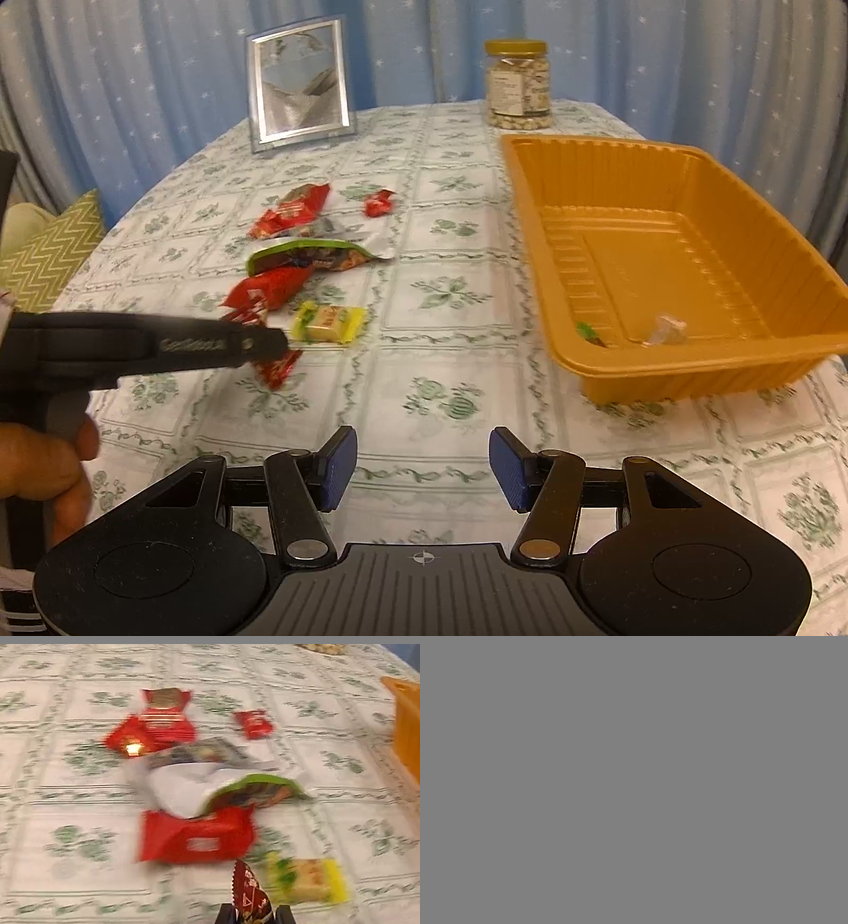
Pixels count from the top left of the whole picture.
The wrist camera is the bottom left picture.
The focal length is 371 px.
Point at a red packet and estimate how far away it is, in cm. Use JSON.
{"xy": [198, 838], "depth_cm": 18.9}
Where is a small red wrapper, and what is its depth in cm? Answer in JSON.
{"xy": [255, 916], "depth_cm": 14.1}
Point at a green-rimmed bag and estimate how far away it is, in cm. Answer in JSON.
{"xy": [218, 793], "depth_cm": 18.7}
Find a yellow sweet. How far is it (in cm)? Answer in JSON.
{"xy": [309, 881], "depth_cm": 19.7}
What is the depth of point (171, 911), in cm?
17.9
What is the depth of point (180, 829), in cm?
18.6
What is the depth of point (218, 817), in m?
0.19
